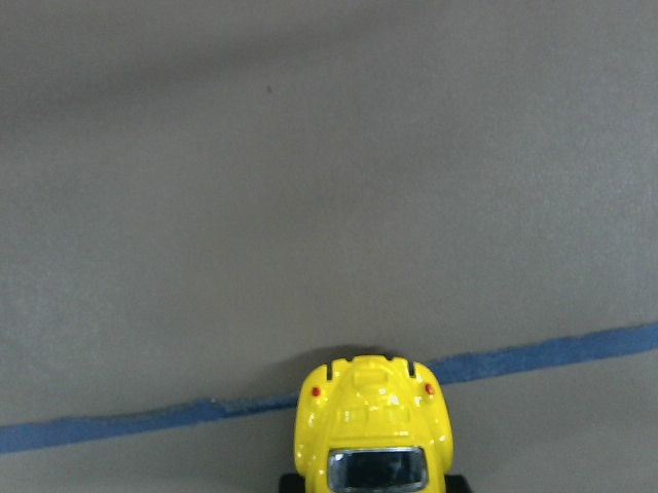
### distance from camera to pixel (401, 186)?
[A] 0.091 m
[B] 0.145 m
[B] 0.145 m

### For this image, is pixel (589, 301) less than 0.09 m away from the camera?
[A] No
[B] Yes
[A] No

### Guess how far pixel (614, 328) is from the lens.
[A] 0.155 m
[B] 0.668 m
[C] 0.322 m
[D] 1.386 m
[A] 0.155 m

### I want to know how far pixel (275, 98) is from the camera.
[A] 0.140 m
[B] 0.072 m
[A] 0.140 m

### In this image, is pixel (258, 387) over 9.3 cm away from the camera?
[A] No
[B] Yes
[B] Yes

